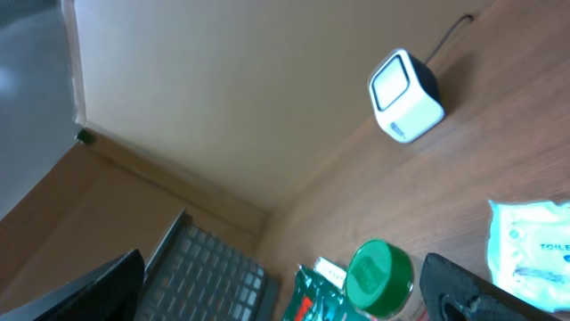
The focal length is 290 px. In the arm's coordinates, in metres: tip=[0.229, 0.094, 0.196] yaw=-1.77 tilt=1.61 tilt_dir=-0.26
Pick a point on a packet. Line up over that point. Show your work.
Packet: at (529, 240)
Going straight down, the gripper lands: below the image
Error right in the image ≈ 0.039 m
Error up in the image ≈ 0.095 m
Image right, in the arm's axes = (cos(yaw), sin(yaw)) = (cos(-1.77), sin(-1.77)) = (-0.198, -0.980)
Image up, in the arm's axes = (-sin(yaw), cos(yaw)) = (0.980, -0.198)
Move = error right * image right + error up * image up = 0.039 * (-0.198, -0.980) + 0.095 * (0.980, -0.198) = (0.085, -0.057) m
Target = tip + move = (0.229, 0.094) + (0.085, -0.057) = (0.314, 0.037) m
Length of the move = sqrt(0.085^2 + (-0.057)^2) = 0.102 m
Lined up before the move (within 0.02 m)? 0.102 >= 0.02, so no
